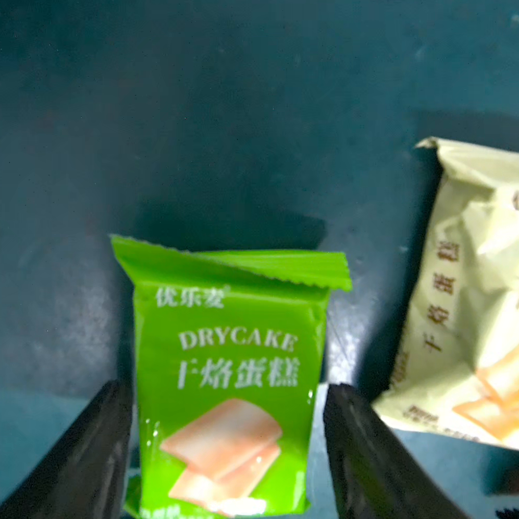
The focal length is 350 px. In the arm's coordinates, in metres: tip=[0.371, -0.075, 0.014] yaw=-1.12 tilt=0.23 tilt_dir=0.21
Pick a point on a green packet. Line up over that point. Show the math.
Green packet: at (222, 314)
Going straight down, the gripper lands at: (231, 406)
Gap right in the image ≈ -0.002 m
Gap up in the image ≈ 0.032 m
Image right, in the arm's axes = (cos(yaw), sin(yaw)) = (cos(-1.12), sin(-1.12)) = (0.436, -0.900)
Image up, in the arm's axes = (-sin(yaw), cos(yaw)) = (0.900, 0.436)
Move = gap right × image right + gap up × image up = -0.002 × (0.436, -0.900) + 0.032 × (0.900, 0.436) = (0.028, 0.016) m
New position = tip + move = (0.371, -0.075) + (0.028, 0.016) = (0.399, -0.059) m
Distance to move = √(0.028² + 0.016²) = 0.032 m
Lined up before moving (within 0.02 m)? 0.032 ≥ 0.02, so no
